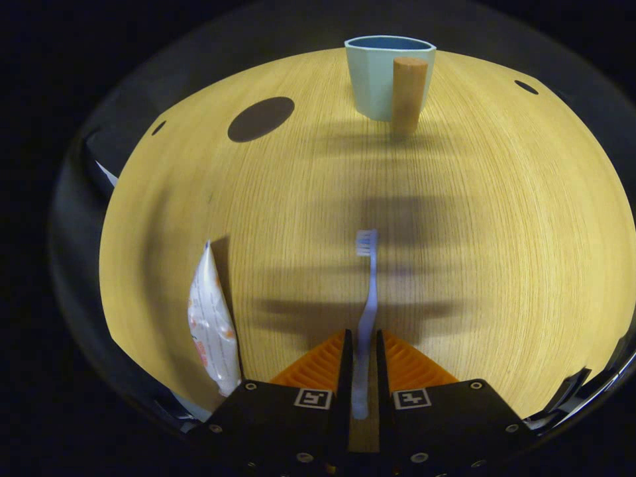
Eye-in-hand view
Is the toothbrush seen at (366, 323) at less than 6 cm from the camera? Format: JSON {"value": false}
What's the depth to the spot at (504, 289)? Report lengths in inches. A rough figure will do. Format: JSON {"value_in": 4}
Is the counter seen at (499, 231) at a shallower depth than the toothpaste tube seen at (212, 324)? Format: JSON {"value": true}
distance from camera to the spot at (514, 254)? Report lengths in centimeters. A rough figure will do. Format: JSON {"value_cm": 11}
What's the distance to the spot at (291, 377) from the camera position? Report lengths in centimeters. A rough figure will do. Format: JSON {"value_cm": 8}
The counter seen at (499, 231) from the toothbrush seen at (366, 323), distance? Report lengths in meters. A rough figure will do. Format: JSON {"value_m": 0.13}
